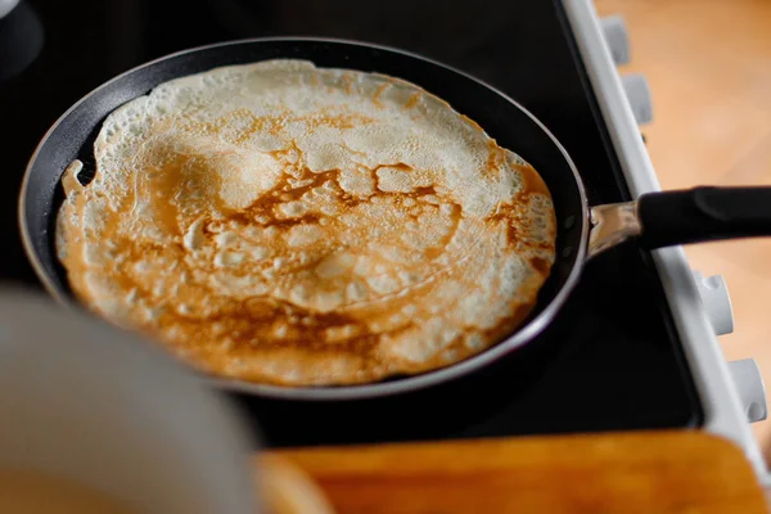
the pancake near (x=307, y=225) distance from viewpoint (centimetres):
56
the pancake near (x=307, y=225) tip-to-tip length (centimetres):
22
